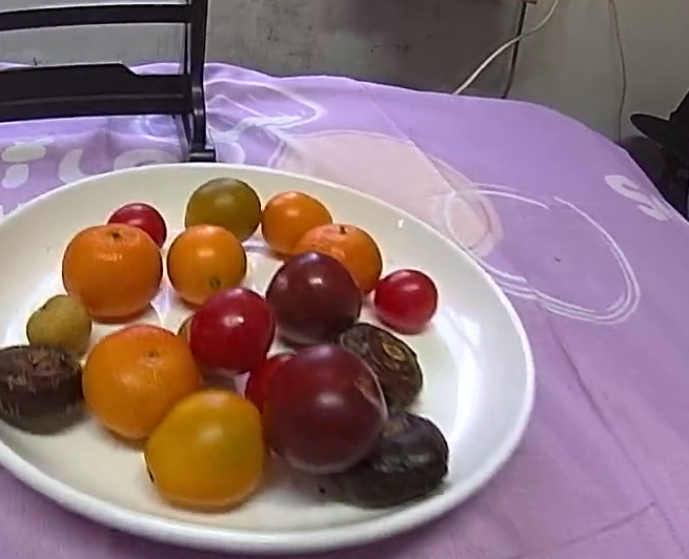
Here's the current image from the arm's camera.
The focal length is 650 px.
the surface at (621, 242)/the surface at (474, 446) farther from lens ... surface at (621, 242)
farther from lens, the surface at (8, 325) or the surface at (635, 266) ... surface at (635, 266)
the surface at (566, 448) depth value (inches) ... 11.2
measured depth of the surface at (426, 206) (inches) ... 16.8
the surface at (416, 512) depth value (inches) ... 7.5
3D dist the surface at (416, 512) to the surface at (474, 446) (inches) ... 2.3
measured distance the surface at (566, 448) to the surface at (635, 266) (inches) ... 8.1
